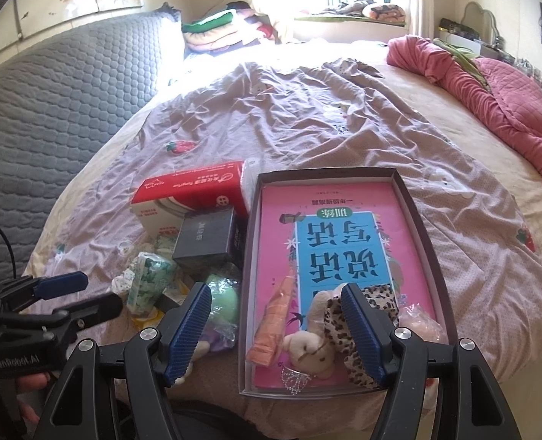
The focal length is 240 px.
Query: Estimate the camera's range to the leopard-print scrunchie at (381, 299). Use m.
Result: It's 0.194 m away.
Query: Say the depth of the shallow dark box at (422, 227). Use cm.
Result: Around 26.0 cm.
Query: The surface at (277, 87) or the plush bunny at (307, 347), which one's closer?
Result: The plush bunny at (307, 347).
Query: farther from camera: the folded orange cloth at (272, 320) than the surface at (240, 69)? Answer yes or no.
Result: no
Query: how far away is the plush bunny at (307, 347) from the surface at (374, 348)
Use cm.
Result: approx 13.7 cm
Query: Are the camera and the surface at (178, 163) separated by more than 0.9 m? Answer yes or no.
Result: no
